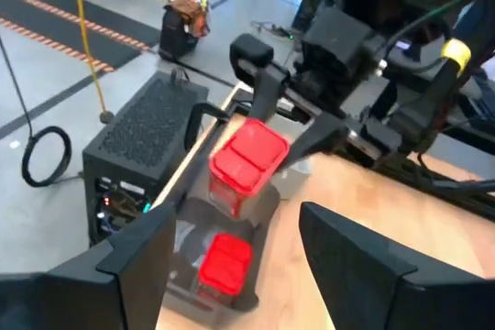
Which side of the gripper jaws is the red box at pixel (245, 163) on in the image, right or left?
right
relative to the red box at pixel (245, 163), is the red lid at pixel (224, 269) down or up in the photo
down
